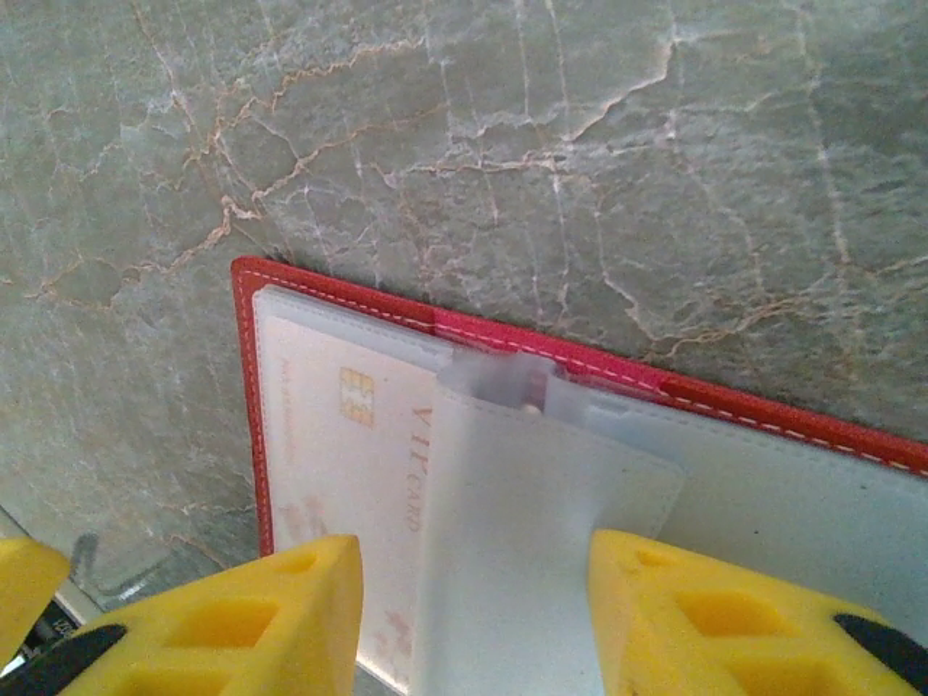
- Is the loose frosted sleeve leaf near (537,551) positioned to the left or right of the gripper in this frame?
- Right.
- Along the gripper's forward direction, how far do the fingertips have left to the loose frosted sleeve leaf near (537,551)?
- 0.3 inches.
